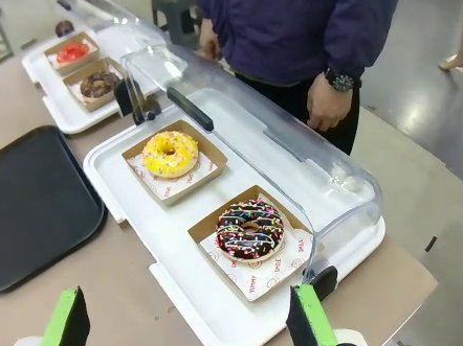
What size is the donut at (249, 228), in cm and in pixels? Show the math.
Physical size ~ 9.1 cm
Edges: (216, 231), (283, 231)
Size in the image = 283 - 216 = 67 px
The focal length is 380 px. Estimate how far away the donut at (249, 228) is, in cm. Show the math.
Depth = focal length * physical size / size in the image = 380 * 9.1 / 67 = 51.6 cm
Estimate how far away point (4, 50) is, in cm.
293.6
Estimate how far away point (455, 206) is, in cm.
144.5
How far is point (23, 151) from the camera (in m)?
0.745
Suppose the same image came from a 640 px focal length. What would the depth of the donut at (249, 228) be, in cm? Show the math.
Depth = focal length * physical size / size in the image = 640 * 9.1 / 67 = 86.9 cm
